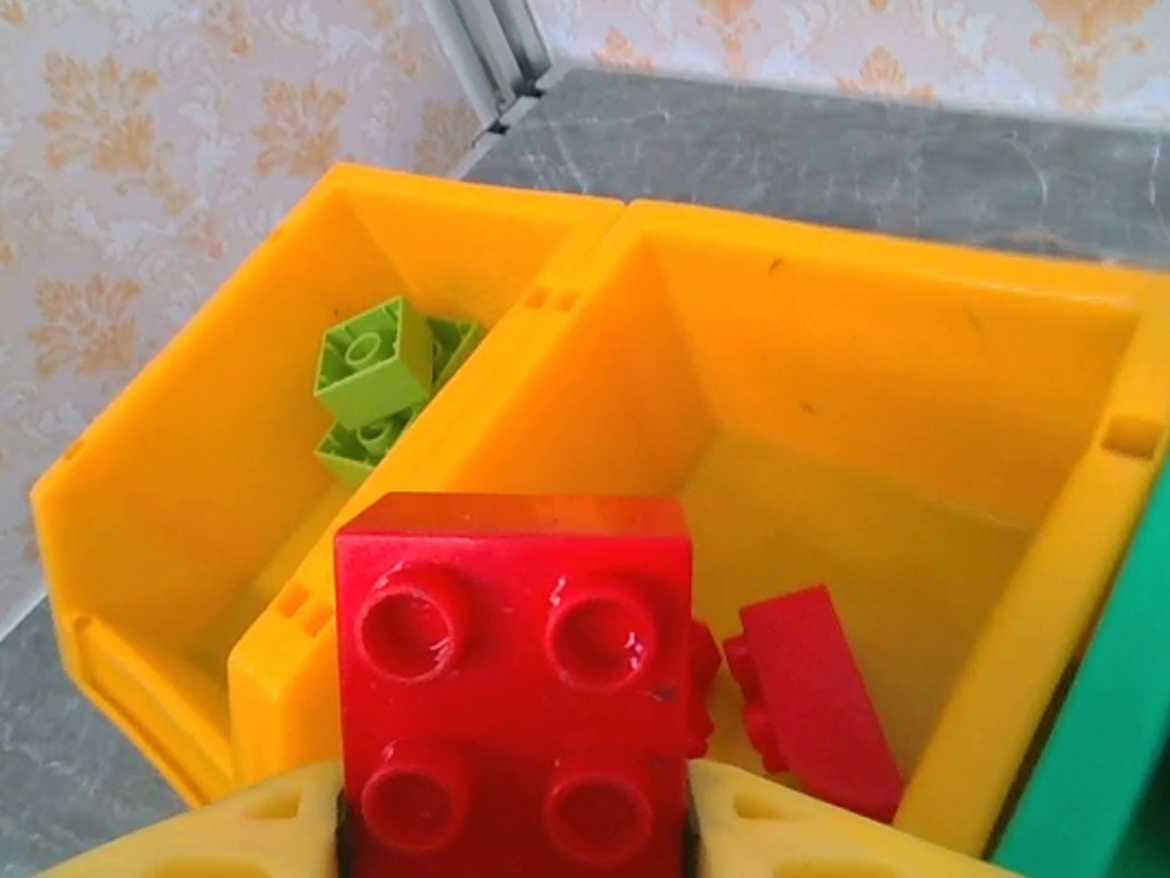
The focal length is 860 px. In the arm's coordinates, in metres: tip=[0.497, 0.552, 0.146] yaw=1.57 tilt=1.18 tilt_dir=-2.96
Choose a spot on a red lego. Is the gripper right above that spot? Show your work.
Red lego: pixel (516, 690)
Going straight down, the gripper lands at: (528, 807)
Error right in the image: about 0.009 m
Error up in the image: about 0.002 m
Image right, in the arm's axes = (cos(yaw), sin(yaw)) = (cos(1.57), sin(1.57)) = (0.001, 1.000)
Image up, in the arm's axes = (-sin(yaw), cos(yaw)) = (-1.000, 0.001)
Move = error right * image right + error up * image up = 0.009 * (0.001, 1.000) + 0.002 * (-1.000, 0.001) = (-0.002, 0.009) m
Target = tip + move = (0.497, 0.552) + (-0.002, 0.009) = (0.495, 0.561) m
Distance to move = sqrt((-0.002)^2 + 0.009^2) = 0.009 m
Lined up (within 0.02 m)? 0.009 < 0.02, so yes
